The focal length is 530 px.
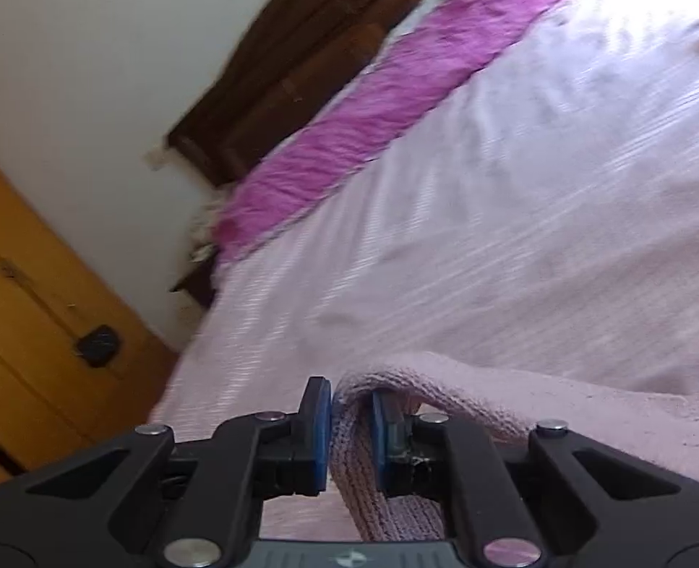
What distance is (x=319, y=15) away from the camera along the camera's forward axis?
72.85 inches

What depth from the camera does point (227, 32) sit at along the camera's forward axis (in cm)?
196.0

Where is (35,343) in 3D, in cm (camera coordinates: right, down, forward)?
(-140.9, 27.6, 212.1)

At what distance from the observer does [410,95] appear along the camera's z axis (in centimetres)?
138.4

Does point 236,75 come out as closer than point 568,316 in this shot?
No

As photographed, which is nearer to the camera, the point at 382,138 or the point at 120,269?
the point at 382,138

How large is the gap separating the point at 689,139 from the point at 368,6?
64.97 inches

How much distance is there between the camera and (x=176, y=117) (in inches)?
85.14

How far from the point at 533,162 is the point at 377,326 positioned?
306mm

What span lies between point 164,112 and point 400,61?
1179mm

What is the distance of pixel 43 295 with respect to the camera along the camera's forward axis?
2279 millimetres

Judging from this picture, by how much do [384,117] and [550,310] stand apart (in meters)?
1.09

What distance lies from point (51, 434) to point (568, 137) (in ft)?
7.14

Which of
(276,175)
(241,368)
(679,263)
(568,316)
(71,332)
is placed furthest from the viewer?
(71,332)

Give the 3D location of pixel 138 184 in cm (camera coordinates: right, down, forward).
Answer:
(-98.2, -45.7, 234.9)

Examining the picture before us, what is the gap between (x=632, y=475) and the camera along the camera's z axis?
7.6cm

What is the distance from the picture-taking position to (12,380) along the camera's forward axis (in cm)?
193.4

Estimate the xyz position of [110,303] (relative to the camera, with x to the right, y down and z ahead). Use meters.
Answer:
(-1.234, 0.108, 2.596)

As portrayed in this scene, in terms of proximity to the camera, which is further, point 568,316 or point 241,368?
point 241,368

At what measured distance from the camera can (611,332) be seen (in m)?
0.35

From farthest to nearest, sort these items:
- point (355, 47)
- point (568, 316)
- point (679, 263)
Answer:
point (355, 47) > point (568, 316) > point (679, 263)

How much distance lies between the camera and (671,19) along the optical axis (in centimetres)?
67.3

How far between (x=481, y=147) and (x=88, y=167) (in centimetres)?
209.7
